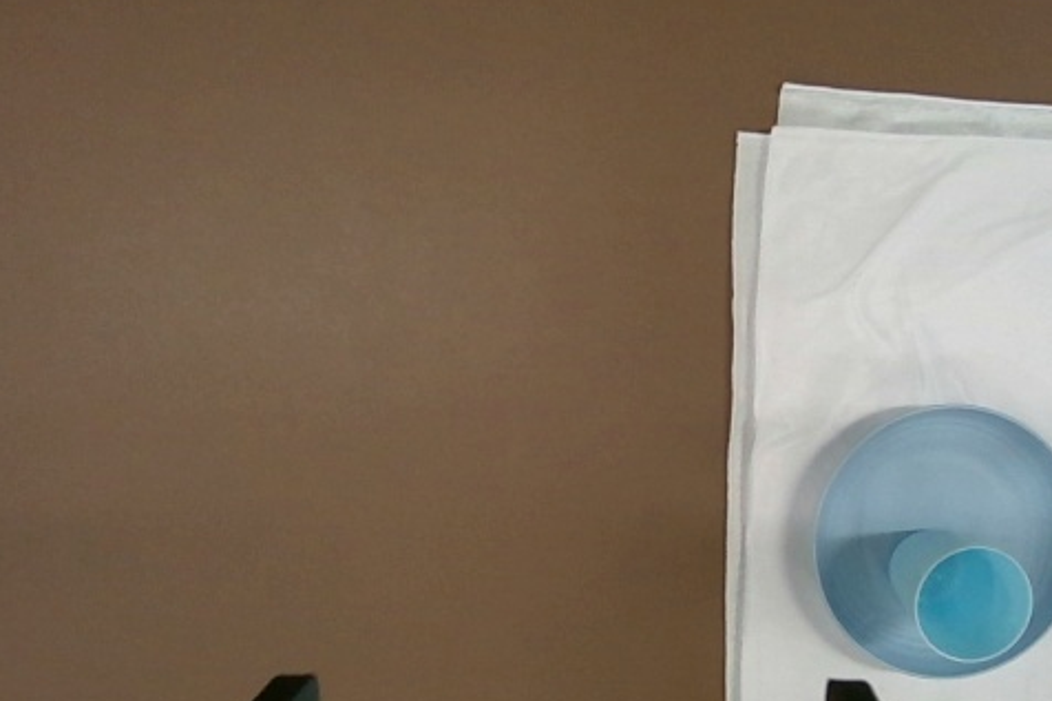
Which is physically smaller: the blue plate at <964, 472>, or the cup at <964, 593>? the cup
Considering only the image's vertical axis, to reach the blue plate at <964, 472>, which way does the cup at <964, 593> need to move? up
